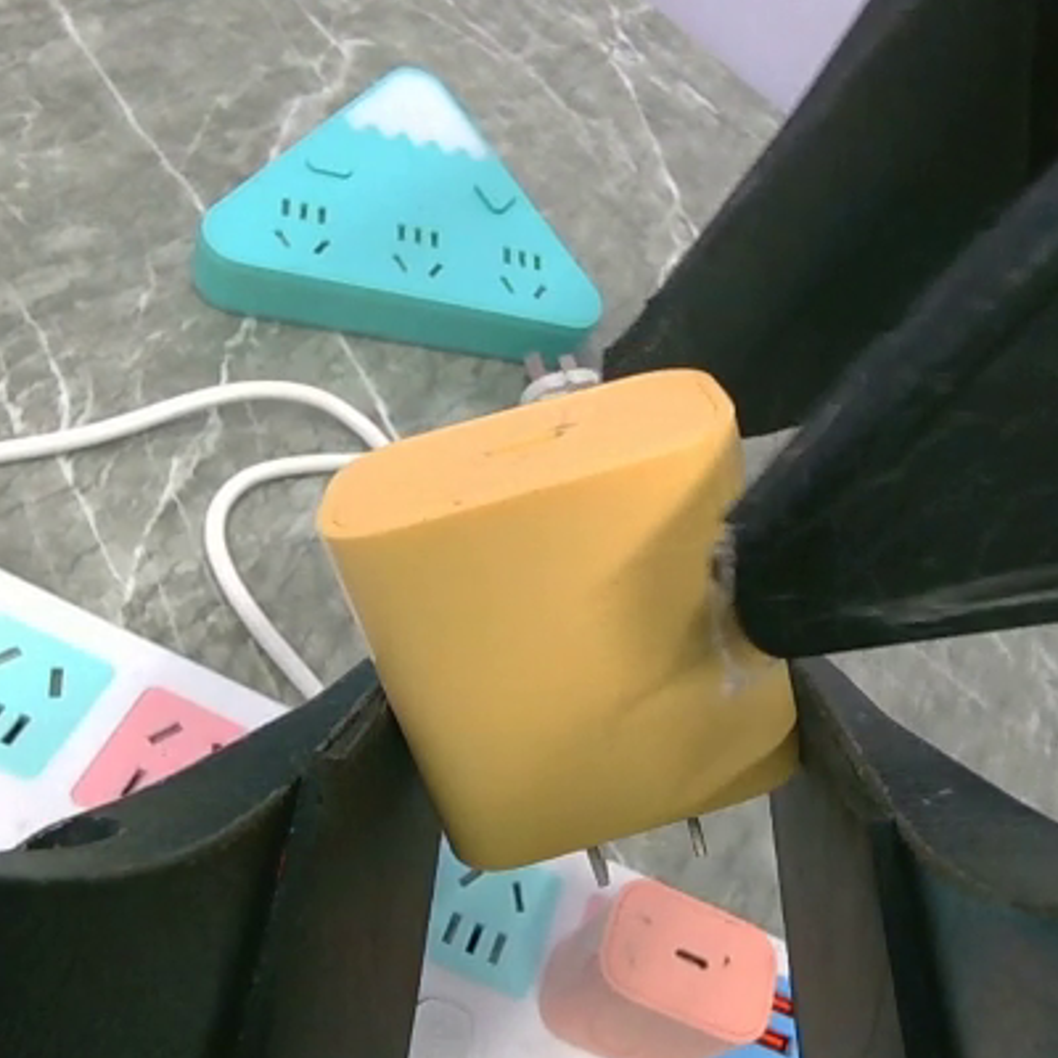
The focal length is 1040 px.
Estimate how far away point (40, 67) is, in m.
0.408
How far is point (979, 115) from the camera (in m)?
0.127
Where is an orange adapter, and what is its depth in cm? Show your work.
Position in the image: (575, 686)
Edge pixels: (510, 412), (628, 834)
Span in the image = √((628 − 510)² + (834 − 412)²) = 438 px
Physical span ≈ 4.7 cm
Depth = focal length × physical span ÷ span in the image = 1040 × 4.7 ÷ 438 = 11.2 cm
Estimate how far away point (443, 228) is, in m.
0.398
